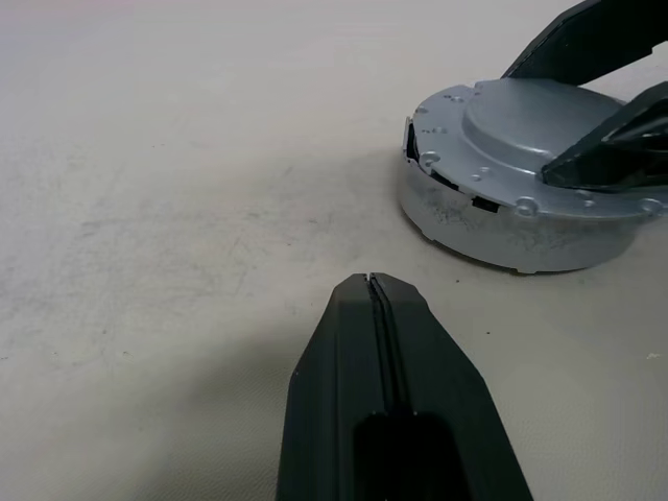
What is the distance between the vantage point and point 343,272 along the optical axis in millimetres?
140

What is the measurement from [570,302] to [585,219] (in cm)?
3.1

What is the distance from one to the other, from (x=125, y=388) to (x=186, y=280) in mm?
41

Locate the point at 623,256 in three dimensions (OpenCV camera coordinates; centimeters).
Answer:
(10.1, 0.2, 14.3)

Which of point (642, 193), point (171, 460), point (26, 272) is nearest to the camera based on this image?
point (171, 460)

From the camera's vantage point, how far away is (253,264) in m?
0.145

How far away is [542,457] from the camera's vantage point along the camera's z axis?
0.311 feet

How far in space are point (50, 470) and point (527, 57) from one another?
7.94 inches

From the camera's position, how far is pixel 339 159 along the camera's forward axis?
19.5 cm

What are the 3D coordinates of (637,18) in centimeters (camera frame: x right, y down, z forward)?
(10.6, -8.2, 14.2)

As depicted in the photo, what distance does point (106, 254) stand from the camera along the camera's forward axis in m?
0.152

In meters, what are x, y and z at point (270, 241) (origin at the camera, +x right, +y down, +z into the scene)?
(-0.023, -0.004, 0.153)

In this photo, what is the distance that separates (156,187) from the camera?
184 millimetres

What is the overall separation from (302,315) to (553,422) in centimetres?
7.3

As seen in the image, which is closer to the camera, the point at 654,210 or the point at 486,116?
the point at 654,210

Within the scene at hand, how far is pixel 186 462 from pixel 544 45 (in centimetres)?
18.2

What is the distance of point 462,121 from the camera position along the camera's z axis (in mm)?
142

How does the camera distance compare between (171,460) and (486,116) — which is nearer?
(171,460)

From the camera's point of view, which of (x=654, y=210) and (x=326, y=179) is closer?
(x=654, y=210)

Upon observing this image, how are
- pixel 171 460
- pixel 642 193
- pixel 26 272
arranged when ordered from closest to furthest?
pixel 171 460 < pixel 642 193 < pixel 26 272

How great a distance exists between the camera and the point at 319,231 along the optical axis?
0.514 feet

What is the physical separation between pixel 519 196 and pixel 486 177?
1.1 centimetres

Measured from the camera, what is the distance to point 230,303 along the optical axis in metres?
0.132
